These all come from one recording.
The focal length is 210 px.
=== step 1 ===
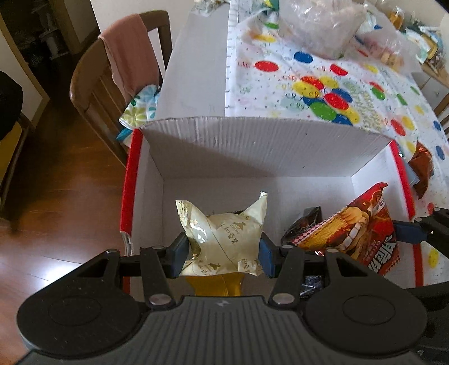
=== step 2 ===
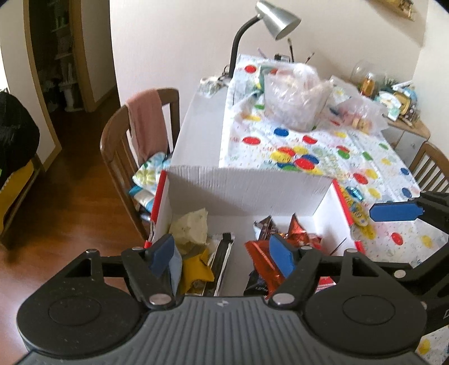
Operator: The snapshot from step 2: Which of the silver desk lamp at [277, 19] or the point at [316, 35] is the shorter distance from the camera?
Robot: The silver desk lamp at [277, 19] is nearer.
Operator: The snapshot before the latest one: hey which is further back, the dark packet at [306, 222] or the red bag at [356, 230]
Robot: That's the dark packet.
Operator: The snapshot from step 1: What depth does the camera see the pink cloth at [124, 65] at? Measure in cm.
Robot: The camera is 47.2 centimetres from the pink cloth at [124, 65].
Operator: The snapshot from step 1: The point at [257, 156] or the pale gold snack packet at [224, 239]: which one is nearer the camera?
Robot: The pale gold snack packet at [224, 239], by the look of it.
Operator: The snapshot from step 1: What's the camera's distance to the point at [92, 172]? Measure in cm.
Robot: 105.6 centimetres, roughly.
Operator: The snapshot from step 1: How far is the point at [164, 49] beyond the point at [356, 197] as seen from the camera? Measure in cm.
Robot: Roughly 33.5 centimetres.
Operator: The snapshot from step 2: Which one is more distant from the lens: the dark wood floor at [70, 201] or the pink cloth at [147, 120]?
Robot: The dark wood floor, by depth.
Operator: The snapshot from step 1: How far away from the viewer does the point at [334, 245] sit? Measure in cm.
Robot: The depth is 11.9 centimetres.
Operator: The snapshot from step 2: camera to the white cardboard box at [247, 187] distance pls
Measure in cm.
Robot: 33.0 centimetres from the camera.
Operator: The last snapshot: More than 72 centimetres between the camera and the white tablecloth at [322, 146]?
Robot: no
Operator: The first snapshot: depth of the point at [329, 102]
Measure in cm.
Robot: That's 33.0 centimetres.
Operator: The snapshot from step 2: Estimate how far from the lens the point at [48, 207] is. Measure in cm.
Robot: Roughly 117.6 centimetres.
